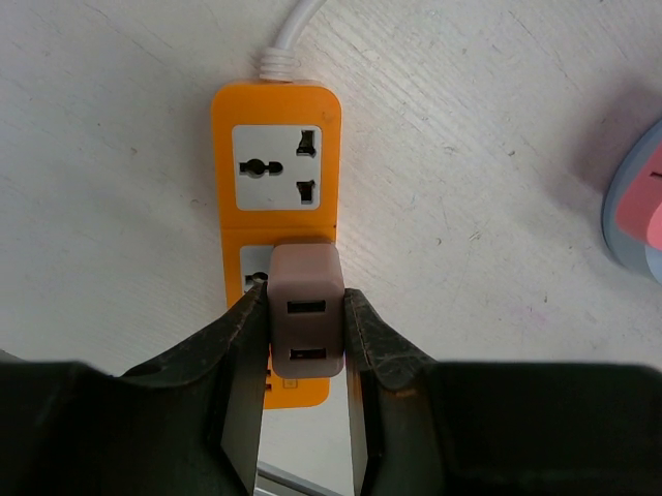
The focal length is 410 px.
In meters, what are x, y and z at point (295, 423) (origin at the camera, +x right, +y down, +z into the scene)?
(-0.008, 0.047, 0.111)

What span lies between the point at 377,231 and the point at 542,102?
9.8 cm

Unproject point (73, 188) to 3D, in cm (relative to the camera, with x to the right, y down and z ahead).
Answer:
(-11.4, -2.9, 18.4)

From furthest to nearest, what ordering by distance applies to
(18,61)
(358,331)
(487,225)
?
(487,225)
(18,61)
(358,331)

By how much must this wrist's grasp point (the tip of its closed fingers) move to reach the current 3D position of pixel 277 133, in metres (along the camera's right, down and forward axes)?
(-0.012, -0.061, 0.003)

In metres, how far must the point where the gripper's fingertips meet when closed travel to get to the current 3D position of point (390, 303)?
0.091

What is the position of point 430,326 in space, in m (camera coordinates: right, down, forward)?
(0.063, 0.043, 0.238)

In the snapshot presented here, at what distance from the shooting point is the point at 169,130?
178 mm

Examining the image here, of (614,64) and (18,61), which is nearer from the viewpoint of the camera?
(18,61)

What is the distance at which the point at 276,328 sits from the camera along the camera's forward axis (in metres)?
0.102

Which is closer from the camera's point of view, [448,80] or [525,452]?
[525,452]

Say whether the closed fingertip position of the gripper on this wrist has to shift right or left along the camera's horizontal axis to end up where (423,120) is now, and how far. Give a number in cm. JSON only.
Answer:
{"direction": "right", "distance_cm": 5.2}

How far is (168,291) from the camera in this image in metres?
0.212

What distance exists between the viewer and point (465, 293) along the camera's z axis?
0.757ft

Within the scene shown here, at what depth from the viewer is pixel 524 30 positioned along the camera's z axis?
0.174 metres

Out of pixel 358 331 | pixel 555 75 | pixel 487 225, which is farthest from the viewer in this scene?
pixel 487 225

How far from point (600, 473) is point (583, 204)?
0.222m

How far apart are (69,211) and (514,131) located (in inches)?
8.42

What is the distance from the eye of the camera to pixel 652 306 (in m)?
0.249

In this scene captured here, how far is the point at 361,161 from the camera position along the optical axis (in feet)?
0.631

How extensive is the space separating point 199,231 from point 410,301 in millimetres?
120

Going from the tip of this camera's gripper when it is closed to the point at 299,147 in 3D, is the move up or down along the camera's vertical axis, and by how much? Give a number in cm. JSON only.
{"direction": "up", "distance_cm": 5.8}

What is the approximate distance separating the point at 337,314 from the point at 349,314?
0.70 inches

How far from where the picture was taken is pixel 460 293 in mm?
230

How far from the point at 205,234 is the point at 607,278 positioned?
0.752 ft

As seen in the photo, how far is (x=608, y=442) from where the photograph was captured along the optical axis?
3.1 cm
